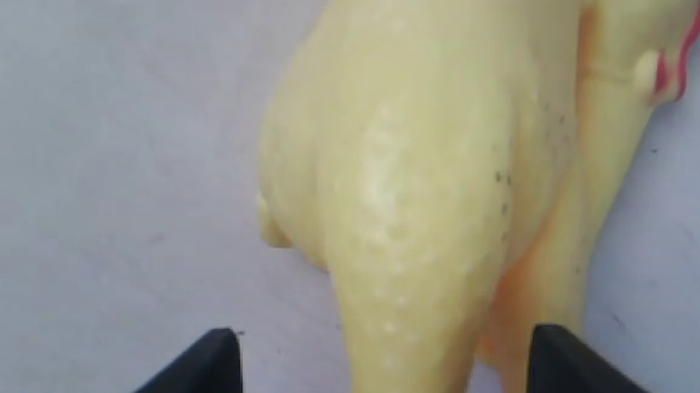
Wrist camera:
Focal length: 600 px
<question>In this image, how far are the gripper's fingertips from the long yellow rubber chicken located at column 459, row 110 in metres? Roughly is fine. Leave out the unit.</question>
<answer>0.05</answer>
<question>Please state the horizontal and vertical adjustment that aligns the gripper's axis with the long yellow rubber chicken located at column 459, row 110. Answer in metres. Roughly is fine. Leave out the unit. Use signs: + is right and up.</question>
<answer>[0.01, 0.05]</answer>
